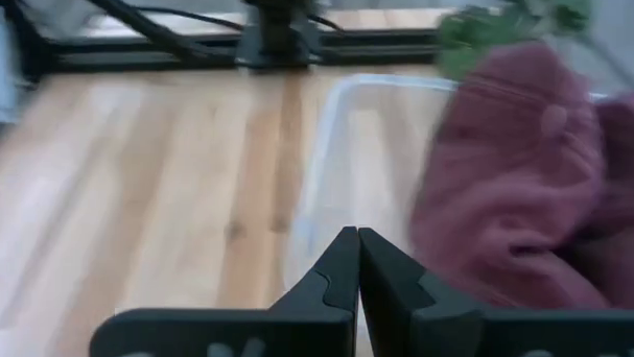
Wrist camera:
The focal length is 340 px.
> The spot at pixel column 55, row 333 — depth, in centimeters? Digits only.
29.3
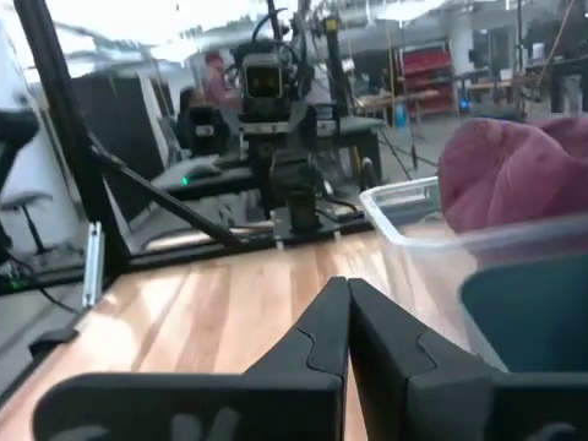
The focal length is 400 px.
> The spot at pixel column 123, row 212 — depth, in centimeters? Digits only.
77.2
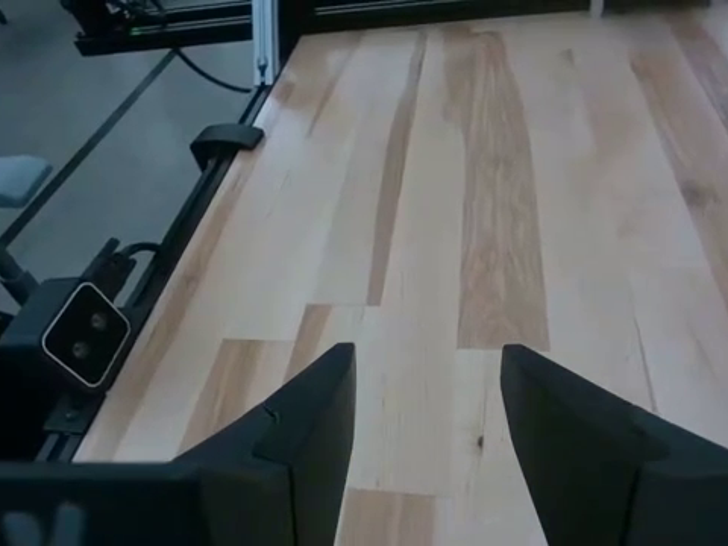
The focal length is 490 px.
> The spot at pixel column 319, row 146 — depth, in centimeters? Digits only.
39.5
